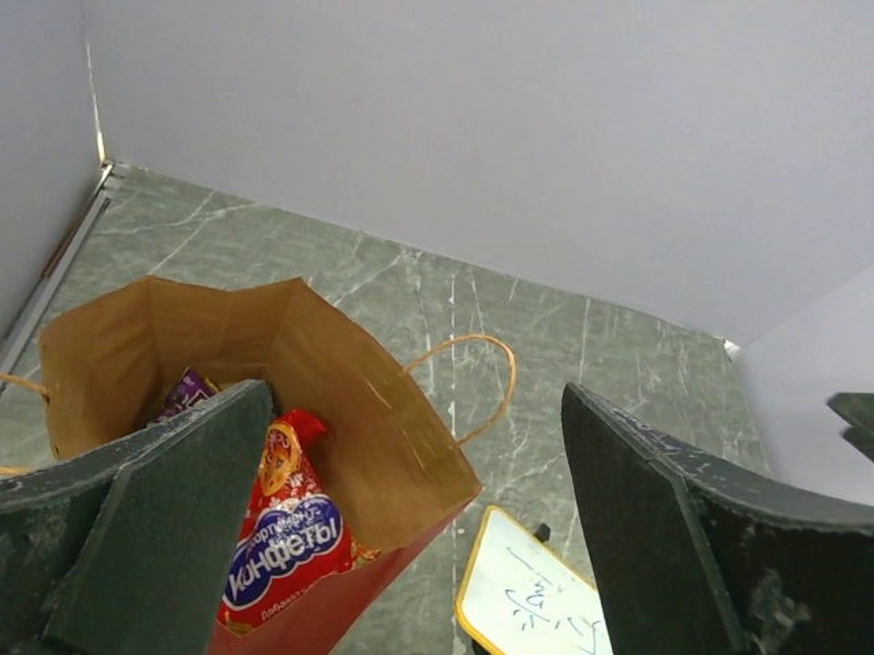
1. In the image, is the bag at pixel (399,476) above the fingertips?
No.
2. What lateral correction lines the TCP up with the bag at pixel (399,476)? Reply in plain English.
My estimate is 3.5 cm left.
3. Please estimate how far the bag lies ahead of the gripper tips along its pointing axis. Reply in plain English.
Approximately 12.7 cm.
